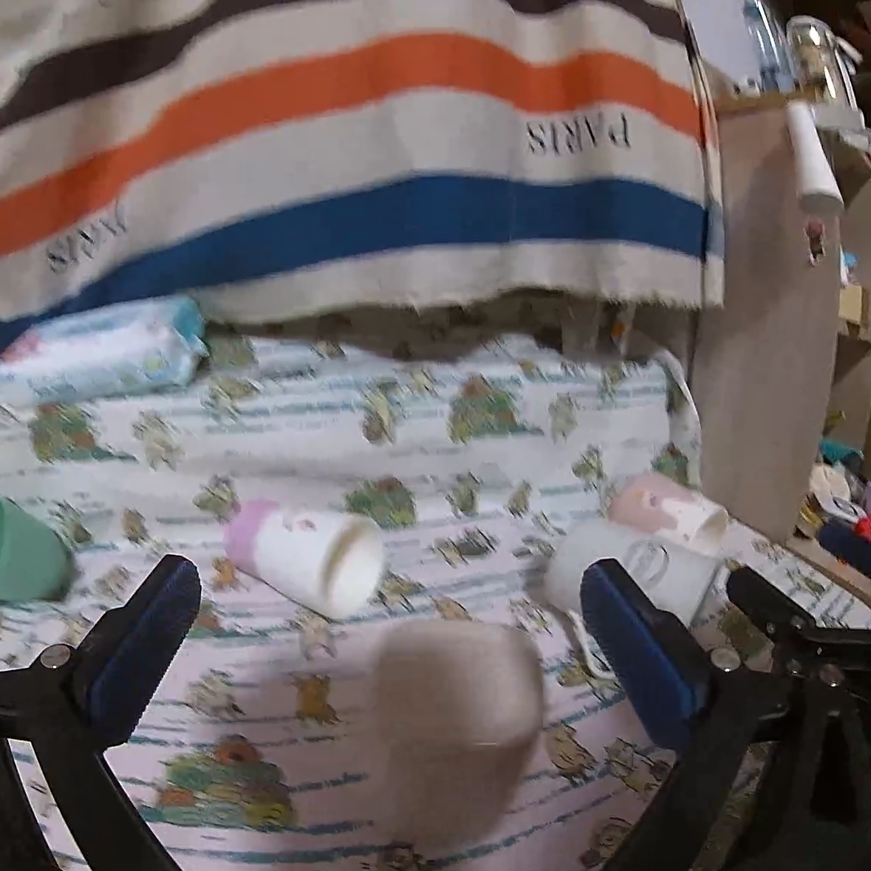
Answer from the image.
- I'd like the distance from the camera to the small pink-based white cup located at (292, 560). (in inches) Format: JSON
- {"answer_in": 11.6}
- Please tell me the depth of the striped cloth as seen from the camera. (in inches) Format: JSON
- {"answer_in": 12.8}
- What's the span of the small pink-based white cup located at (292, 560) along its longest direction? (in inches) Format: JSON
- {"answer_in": 4.8}
